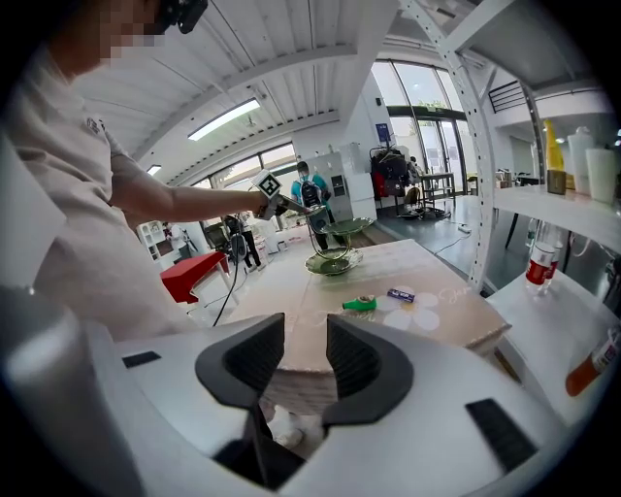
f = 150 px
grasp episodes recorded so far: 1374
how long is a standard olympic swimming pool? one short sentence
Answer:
A standard Olympic pool is 50 metres long.
How far does the point located at column 400, row 294 lie from the point of view of this shot? Give it in metres. Reply in plain English.
Answer:
The image puts the point located at column 400, row 294 at a depth of 0.37 metres.
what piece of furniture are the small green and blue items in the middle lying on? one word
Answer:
Table
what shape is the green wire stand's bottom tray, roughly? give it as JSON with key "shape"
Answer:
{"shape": "round"}
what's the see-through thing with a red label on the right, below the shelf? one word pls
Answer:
Bottle
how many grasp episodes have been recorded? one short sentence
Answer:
1374 grasp episodes have been recorded so far.
Estimate the camera's range to the spot at column 401, row 163. Give it in metres. Reply in plain English.
Answer:
From the viewpoint of this photo, the spot at column 401, row 163 is 2.39 metres away.
